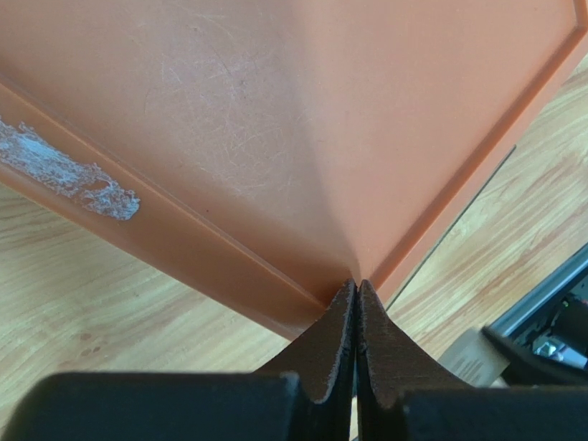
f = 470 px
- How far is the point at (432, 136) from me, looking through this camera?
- 5.7 in
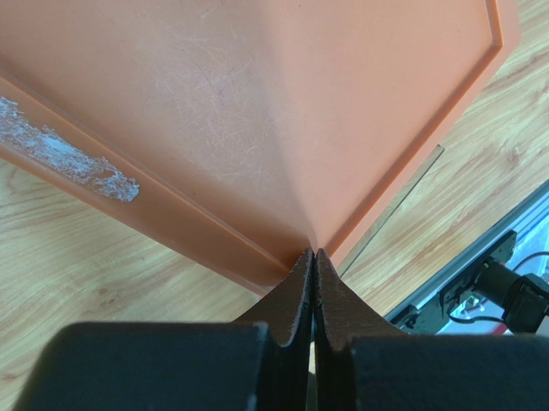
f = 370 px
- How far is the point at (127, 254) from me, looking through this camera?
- 10.6 in
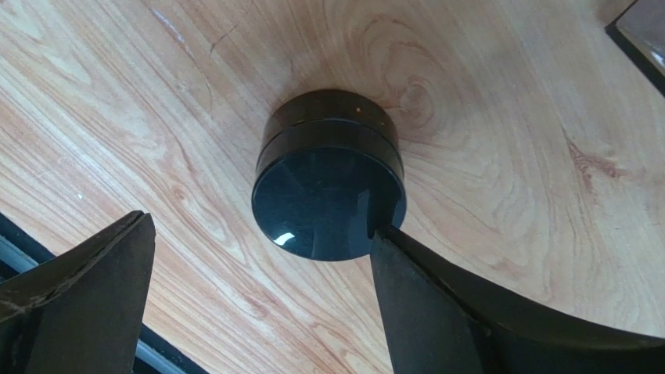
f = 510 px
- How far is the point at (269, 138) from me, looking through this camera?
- 6.0 in
